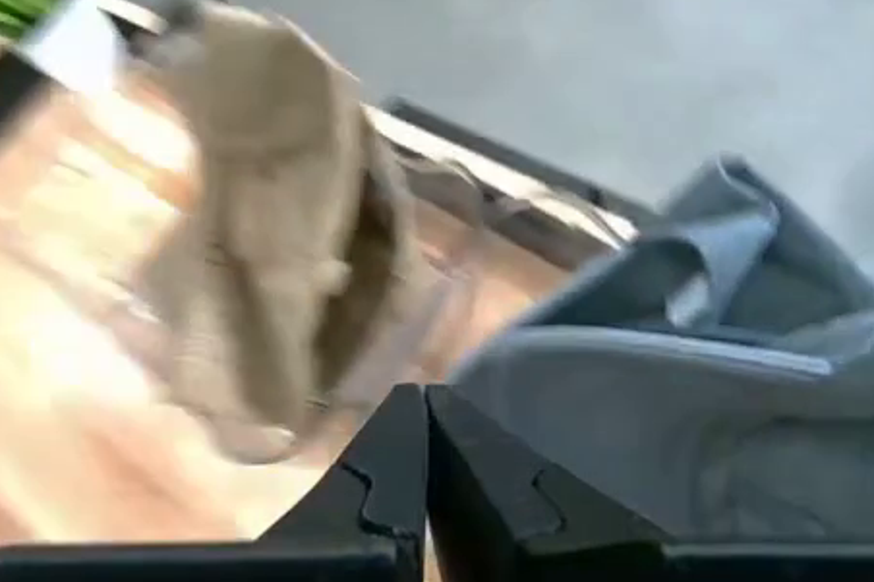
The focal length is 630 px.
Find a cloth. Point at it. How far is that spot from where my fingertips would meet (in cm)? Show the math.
Where the fingertips would meet: at (430, 407), depth ≈ 10.9 cm
Cloth: at (289, 258), depth ≈ 28.5 cm
Ahead = object depth − fingertip depth = 28.5 − 10.9 = 17.6 cm
Right of the fingertips ≈ -4.7 cm
Down from the fingertips ≈ -3.8 cm
Distance = √(ahead² + right² + down²) = √(17.6² + (-4.7)² + (-3.8)²) = 18.6 cm
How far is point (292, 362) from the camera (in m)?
0.288
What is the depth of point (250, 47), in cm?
26.4
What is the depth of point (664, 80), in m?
1.286
